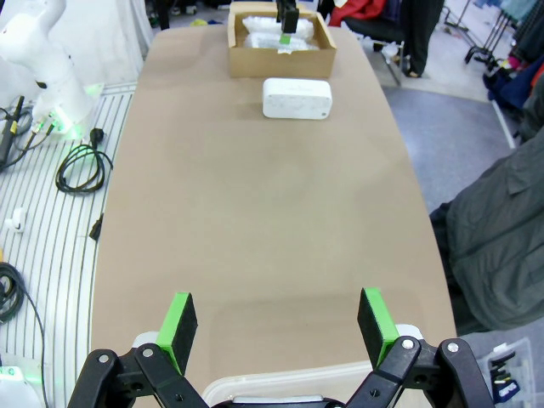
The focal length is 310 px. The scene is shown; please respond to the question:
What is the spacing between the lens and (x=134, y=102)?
631 millimetres

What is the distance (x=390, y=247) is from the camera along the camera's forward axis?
505mm

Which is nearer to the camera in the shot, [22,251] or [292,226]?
[292,226]

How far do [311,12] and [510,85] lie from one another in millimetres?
2479

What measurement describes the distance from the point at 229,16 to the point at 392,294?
729 millimetres

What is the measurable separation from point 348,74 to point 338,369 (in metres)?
0.667

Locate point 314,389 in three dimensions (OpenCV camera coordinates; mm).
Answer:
(60, 256, 389)

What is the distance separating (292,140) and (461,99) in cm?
239.4

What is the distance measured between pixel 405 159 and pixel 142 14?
2053 millimetres

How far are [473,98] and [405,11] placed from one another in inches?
40.75

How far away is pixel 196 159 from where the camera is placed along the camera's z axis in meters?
0.564

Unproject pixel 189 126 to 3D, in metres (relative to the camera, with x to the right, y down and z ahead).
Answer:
(-0.170, -0.171, 0.601)

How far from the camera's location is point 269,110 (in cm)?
60.1

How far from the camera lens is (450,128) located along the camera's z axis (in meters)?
1.991

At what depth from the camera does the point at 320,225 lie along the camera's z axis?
1.694ft

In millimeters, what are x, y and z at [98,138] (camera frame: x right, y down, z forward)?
(-461, -188, 716)

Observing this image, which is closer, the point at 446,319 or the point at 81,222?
the point at 446,319

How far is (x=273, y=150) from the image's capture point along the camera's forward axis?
1.918 ft

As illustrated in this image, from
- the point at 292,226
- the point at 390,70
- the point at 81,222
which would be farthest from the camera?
the point at 390,70

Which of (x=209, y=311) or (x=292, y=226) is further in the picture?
(x=292, y=226)

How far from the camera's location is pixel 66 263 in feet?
1.901

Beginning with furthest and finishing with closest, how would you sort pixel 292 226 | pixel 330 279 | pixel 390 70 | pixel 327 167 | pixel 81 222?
pixel 390 70
pixel 81 222
pixel 327 167
pixel 292 226
pixel 330 279

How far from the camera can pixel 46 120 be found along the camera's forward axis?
68.4cm
